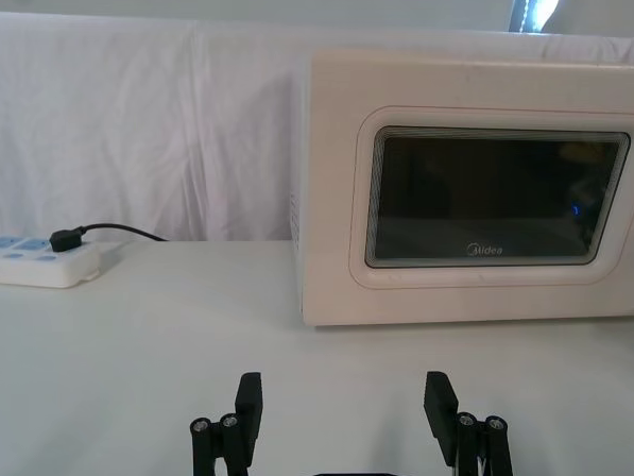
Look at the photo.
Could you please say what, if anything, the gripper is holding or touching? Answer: The gripper is open and does not appear to be holding anything.
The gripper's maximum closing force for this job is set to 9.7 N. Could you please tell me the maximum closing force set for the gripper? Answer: 9.7 N
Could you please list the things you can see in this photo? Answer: A Midea microwave, a white power strip with a black plug and cable, a pale cloth backdrop, a white tabletop and two black gripper fingers.
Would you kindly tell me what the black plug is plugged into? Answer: The white power strip
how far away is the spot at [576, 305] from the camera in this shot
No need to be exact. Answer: 0.41 m
